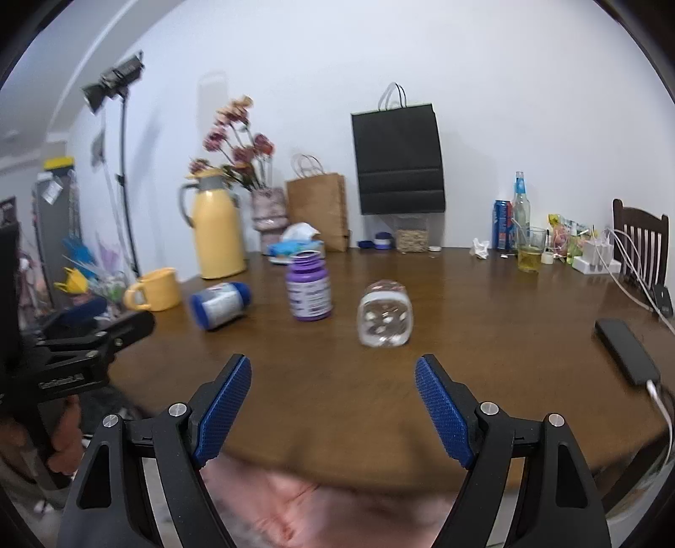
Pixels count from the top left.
- Suppose the purple jar at pixel <308, 282> is pushed on its left side, camera view. Does it slide toward the cup at pixel <160, 290>?
- no
- If this photo were printed on clear film and viewed from the front, would the cup at pixel <160, 290> be on the right or left of the purple jar at pixel <308, 282>?
- left
